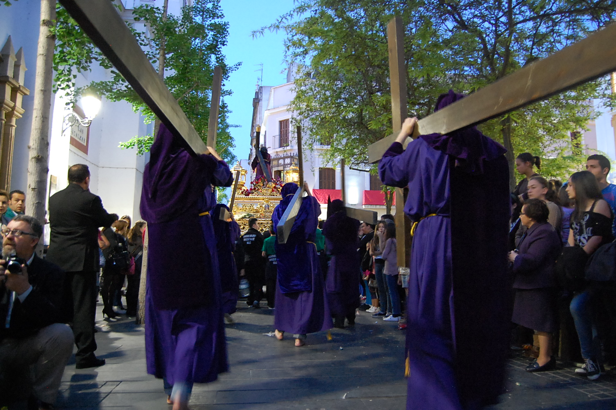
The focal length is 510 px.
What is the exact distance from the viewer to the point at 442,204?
297cm

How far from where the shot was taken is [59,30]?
20.2 feet

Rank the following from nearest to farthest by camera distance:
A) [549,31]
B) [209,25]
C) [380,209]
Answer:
[549,31] → [209,25] → [380,209]

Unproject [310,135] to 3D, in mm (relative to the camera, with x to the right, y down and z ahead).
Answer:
(71, -2204, 15961)

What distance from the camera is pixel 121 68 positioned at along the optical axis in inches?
83.3

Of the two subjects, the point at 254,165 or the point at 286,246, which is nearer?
the point at 286,246

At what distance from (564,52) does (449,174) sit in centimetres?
125

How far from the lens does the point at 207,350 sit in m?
3.52

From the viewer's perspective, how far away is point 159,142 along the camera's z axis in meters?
3.70

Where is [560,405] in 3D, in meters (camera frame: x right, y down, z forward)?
(1.79, 1.42, 3.60)

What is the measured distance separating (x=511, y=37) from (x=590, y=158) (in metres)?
4.68

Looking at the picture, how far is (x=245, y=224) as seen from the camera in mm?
14742

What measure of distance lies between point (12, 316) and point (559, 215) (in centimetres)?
513

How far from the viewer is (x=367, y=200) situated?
118 ft

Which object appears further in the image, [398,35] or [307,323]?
[307,323]

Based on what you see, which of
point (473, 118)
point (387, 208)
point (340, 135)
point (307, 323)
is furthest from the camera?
point (387, 208)

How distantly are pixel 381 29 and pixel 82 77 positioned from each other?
957cm

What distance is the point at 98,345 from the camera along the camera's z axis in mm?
6059

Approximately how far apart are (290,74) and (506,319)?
4329 centimetres

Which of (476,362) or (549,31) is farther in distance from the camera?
(549,31)

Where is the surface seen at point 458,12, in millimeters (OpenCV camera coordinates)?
(2937, -3760, 9867)

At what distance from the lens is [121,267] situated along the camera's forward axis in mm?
8164

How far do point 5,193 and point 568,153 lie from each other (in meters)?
27.9
